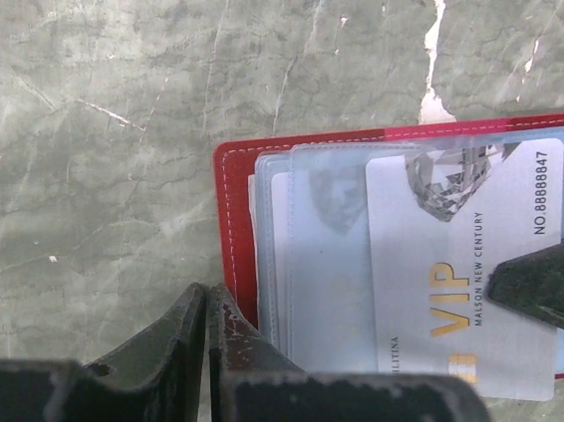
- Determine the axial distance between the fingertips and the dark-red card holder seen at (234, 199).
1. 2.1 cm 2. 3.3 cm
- 1
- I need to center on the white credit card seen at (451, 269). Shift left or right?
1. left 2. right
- 2
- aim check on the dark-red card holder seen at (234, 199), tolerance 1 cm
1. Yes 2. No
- 2
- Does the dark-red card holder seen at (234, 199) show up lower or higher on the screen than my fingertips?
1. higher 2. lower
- 1
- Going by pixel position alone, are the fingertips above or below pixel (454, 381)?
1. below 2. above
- 2
